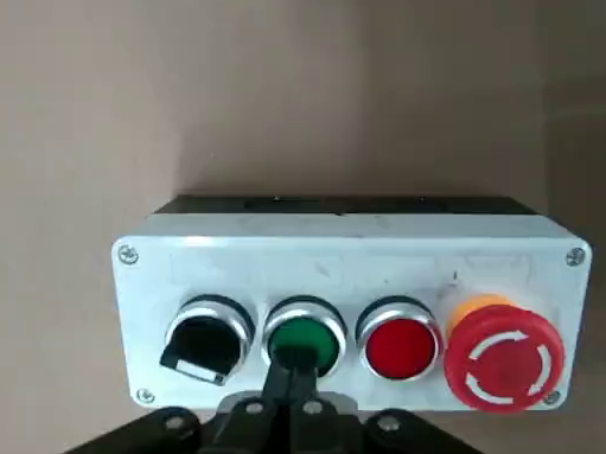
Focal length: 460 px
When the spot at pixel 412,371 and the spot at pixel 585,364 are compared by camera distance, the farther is the spot at pixel 585,364.
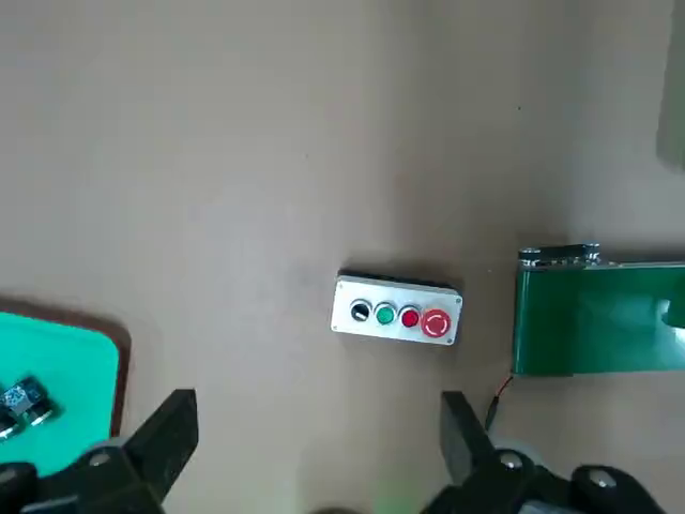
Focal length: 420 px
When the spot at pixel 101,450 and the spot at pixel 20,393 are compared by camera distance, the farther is the spot at pixel 20,393.
